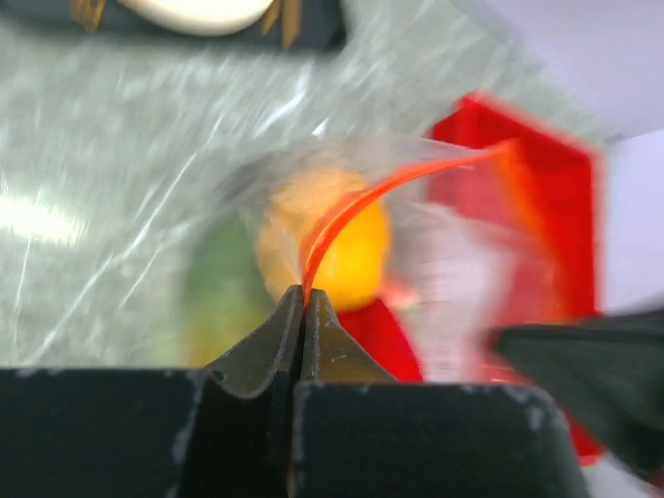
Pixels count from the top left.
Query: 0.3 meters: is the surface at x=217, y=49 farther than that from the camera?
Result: Yep.
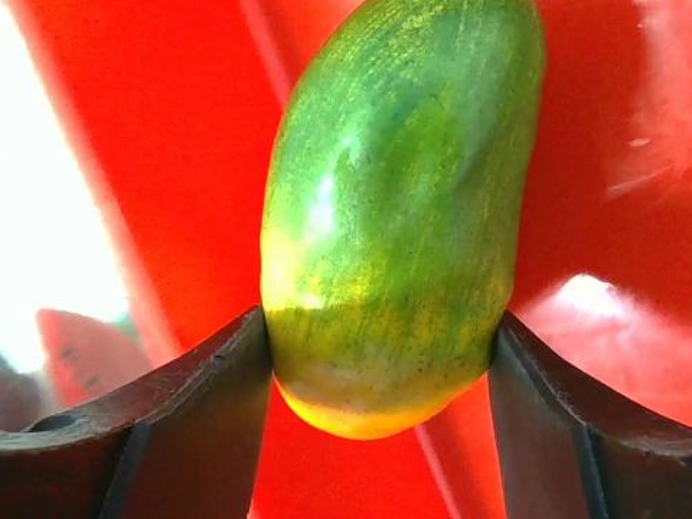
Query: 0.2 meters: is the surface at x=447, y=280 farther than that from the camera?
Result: Nope.
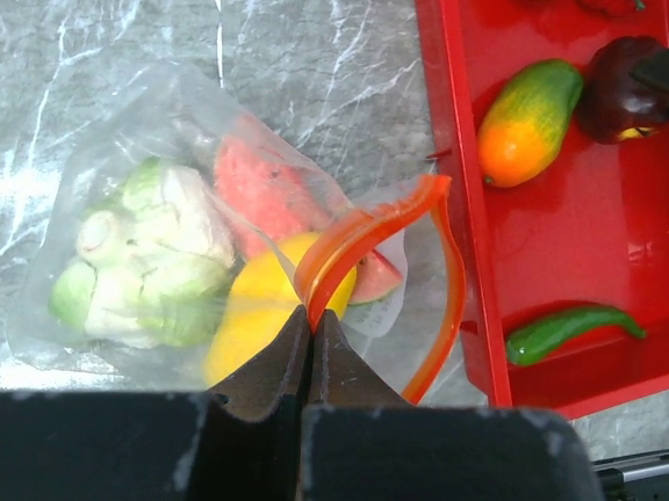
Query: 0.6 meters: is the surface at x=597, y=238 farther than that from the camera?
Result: Nope.
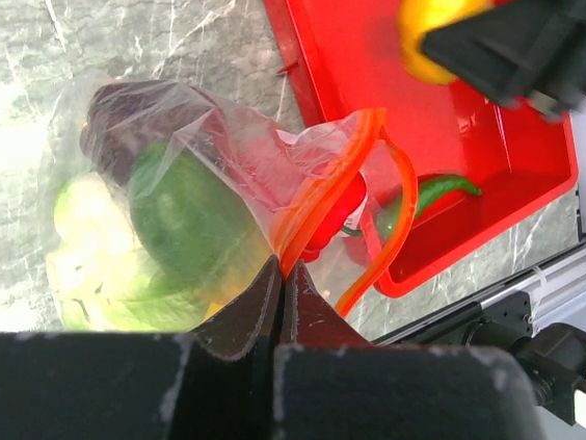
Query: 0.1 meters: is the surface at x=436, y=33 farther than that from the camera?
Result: Yep.
